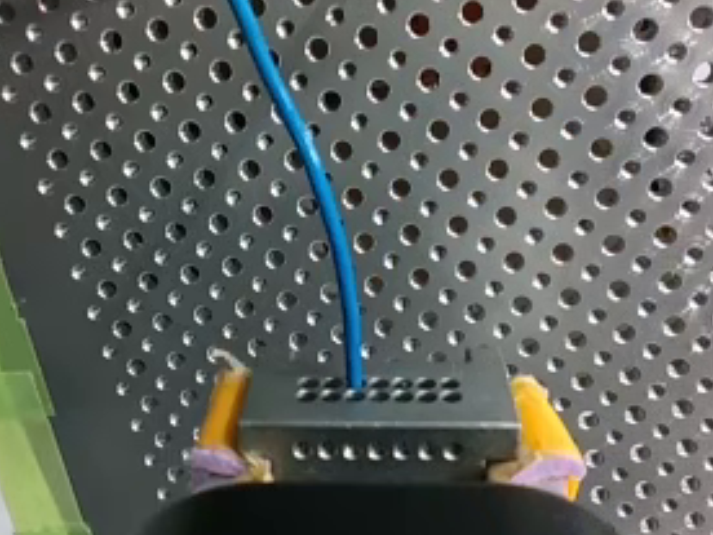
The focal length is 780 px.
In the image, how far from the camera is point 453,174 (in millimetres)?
318

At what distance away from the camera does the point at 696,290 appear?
318 millimetres

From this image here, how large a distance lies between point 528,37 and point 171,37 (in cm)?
13.8

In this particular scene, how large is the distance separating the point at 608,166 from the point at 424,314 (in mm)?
98

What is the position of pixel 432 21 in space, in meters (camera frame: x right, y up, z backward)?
(0.029, 0.092, -0.295)

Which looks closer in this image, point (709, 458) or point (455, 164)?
point (455, 164)

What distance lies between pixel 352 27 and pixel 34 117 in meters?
0.140

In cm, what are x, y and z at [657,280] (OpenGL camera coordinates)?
(12.4, -0.5, -31.8)

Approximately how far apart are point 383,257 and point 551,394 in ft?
0.319

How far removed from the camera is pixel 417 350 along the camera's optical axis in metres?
0.344

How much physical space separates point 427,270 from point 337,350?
0.056 m

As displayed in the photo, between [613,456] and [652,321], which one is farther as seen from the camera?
[613,456]

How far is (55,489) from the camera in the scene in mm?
399

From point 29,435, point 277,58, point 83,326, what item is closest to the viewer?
point 277,58

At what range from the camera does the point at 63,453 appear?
1.281 ft

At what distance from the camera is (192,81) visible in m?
0.315

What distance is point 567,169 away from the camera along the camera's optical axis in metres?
0.307

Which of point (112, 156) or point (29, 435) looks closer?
point (112, 156)

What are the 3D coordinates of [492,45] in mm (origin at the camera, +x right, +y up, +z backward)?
(51, 84, -295)

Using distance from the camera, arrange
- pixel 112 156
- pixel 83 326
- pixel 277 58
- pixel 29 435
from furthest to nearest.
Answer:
pixel 29 435 → pixel 83 326 → pixel 112 156 → pixel 277 58

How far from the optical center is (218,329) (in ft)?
1.159

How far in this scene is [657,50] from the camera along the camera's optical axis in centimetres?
28.8

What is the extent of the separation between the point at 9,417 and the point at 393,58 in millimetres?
256
